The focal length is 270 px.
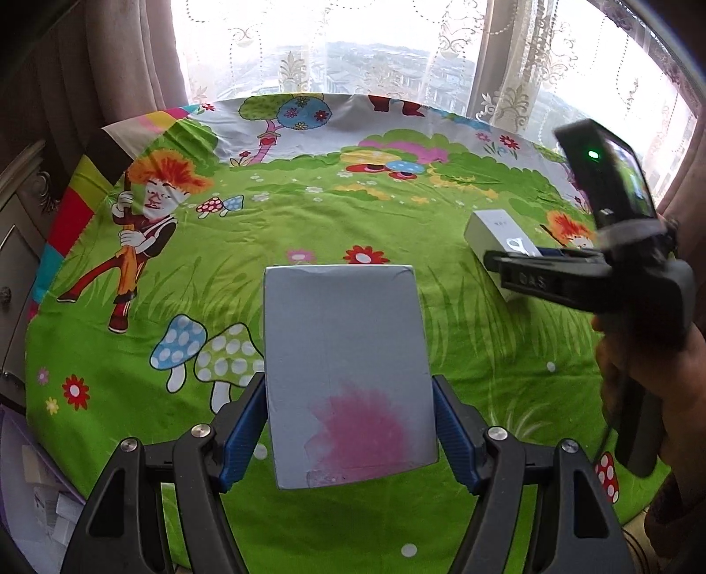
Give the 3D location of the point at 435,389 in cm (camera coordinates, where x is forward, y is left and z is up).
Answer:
(10.3, -3.6, -3.4)

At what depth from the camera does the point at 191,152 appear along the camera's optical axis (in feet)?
1.019

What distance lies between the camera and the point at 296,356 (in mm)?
97

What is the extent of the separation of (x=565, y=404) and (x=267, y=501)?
23.4 centimetres

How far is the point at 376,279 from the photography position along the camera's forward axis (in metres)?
0.112

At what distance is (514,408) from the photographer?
0.163 m

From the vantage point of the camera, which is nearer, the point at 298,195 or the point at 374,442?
the point at 374,442

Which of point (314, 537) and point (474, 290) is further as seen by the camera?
point (474, 290)

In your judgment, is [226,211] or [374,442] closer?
[374,442]

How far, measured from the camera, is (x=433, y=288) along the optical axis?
0.726 ft

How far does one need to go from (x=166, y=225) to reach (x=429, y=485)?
363 mm

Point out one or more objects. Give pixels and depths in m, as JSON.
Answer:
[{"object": "round tabletop", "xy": [309, 221], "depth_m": 0.264}]

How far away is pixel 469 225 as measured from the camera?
23.7cm

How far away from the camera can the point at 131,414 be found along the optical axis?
0.143m

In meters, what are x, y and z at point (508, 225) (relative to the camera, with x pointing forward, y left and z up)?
(0.214, -0.149, 0.074)

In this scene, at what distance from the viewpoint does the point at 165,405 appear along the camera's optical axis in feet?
0.498

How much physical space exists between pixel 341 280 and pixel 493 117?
572mm

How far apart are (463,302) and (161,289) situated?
0.272 metres
